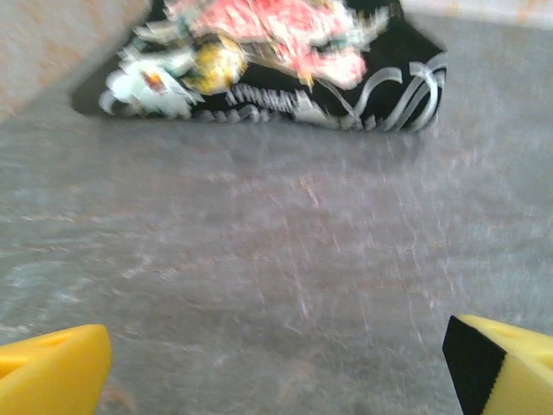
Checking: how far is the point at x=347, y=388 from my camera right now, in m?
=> 0.135
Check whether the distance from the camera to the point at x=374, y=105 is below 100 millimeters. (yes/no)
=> no
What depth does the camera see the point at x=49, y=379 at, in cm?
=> 7.1
